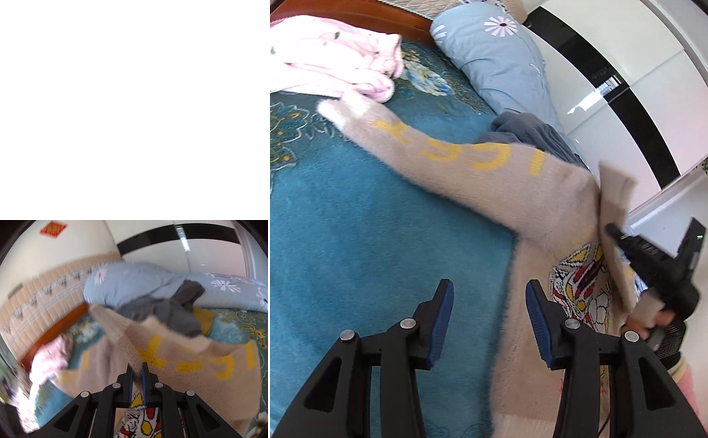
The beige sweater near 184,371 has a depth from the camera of 0.119 meters.
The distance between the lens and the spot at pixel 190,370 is 0.117 meters.
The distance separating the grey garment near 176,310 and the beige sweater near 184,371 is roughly 0.185 meters.
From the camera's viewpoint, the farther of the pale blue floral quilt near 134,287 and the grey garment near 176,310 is the pale blue floral quilt.
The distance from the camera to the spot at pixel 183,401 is 0.058 meters.
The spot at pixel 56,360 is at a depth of 0.347 meters.
